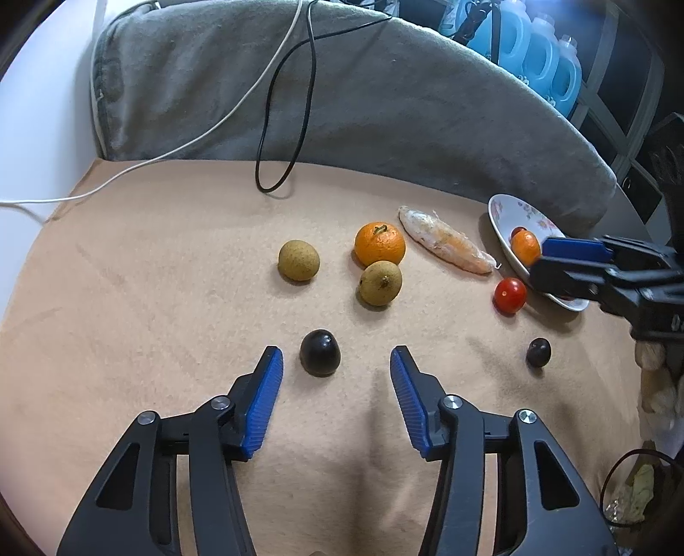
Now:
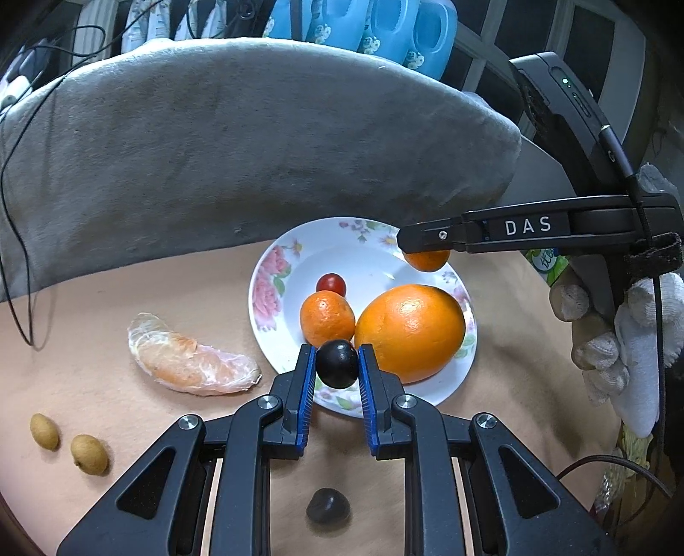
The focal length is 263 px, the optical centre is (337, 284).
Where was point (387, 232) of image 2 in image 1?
[541, 218]
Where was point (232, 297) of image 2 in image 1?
[463, 220]
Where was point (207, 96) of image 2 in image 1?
[482, 94]
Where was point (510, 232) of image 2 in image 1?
moved
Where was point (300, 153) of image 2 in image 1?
[509, 150]
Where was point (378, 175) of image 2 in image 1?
[538, 181]
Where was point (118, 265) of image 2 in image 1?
[361, 171]
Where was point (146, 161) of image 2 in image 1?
[433, 110]
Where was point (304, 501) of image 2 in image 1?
[523, 349]
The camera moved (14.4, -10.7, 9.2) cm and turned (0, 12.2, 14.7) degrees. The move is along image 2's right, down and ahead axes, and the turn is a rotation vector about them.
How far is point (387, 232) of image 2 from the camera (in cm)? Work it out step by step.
Same point in image 1: (541, 218)
Lens distortion: too large to triangulate
Depth by eye ~ 24.6 cm
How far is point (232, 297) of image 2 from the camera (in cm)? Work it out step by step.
Same point in image 1: (463, 220)
Lens distortion: too large to triangulate
Depth by eye ~ 19.9 cm
